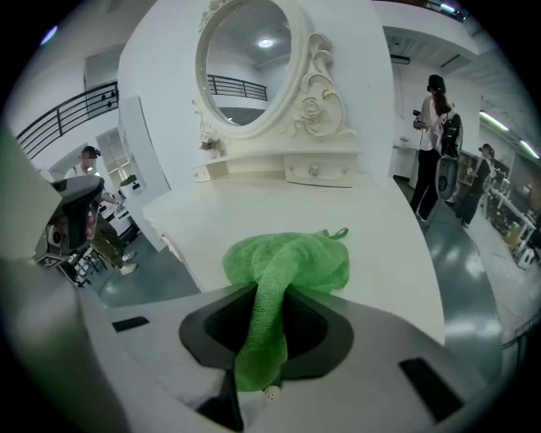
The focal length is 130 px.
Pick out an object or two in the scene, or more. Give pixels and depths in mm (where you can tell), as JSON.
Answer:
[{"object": "oval mirror", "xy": [245, 58]}, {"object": "cloth", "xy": [282, 271], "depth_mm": 98}, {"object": "tabletop", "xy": [279, 216], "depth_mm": 220}]

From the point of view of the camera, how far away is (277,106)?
30.9 cm

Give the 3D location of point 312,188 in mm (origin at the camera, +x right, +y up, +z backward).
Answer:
(98, 77, -289)

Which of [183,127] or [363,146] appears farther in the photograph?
[183,127]

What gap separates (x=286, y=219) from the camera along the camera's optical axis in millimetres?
209

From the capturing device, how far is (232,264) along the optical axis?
4.87 inches

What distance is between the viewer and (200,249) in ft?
0.59

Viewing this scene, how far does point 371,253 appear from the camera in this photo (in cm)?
12.9

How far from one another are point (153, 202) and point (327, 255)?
75.6 centimetres

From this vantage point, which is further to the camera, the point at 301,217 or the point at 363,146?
the point at 363,146

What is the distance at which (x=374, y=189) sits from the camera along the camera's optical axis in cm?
24.4

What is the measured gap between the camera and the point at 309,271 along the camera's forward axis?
108 millimetres

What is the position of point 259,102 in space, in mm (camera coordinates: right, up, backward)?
(-39, 429, -366)

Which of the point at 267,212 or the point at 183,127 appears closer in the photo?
the point at 267,212

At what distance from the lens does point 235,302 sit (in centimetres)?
7.0

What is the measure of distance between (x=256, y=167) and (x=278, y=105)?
0.25m

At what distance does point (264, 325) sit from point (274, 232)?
0.12 m

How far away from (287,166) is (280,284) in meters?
0.29
